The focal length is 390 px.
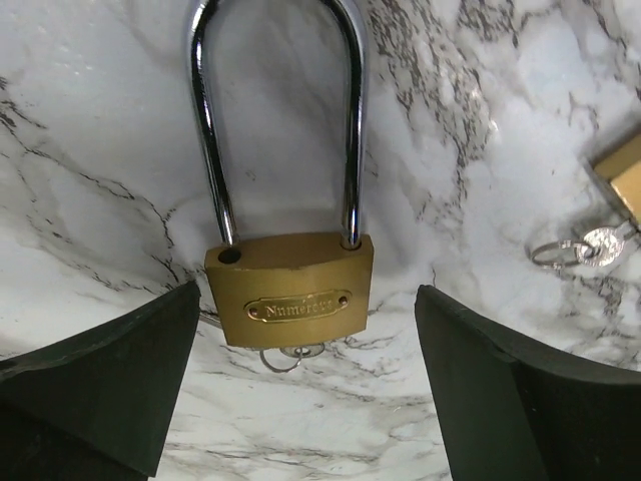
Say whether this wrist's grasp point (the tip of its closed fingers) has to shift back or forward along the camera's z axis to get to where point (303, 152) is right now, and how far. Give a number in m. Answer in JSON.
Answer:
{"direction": "back", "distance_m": 0.030}

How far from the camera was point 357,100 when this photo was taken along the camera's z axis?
4.30 inches

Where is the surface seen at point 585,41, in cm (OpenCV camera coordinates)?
(7.2, -5.6, 10.7)

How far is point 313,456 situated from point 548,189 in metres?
0.234

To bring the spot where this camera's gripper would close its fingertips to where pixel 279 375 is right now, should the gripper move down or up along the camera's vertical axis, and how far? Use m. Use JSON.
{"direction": "down", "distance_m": 0.047}

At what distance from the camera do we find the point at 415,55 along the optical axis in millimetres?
104

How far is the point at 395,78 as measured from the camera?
0.108 meters

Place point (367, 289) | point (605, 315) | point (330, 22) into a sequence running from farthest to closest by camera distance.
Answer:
point (605, 315) → point (367, 289) → point (330, 22)

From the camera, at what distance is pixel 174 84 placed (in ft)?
0.334

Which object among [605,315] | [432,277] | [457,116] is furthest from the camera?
[605,315]

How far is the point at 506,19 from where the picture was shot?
101 millimetres

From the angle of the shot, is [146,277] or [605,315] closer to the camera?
[146,277]

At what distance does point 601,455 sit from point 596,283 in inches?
5.94

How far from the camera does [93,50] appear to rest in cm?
9.4

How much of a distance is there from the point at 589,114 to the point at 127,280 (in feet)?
0.547

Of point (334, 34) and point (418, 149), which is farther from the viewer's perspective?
point (418, 149)

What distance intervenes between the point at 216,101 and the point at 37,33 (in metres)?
0.042

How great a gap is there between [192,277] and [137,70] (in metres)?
0.075

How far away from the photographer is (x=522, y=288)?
176 millimetres

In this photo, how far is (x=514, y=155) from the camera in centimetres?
12.9

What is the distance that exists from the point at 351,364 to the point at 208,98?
146 millimetres

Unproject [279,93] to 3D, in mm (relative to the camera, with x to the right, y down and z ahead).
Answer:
(-12, -41, 107)

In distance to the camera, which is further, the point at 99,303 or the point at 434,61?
the point at 99,303

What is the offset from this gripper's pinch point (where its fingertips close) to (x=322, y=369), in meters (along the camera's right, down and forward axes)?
(0.006, 0.045, 0.052)

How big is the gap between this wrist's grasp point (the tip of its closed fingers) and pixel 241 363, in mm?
64

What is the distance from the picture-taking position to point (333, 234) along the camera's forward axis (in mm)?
140

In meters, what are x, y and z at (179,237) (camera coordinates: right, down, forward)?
(-0.049, -0.003, 0.135)
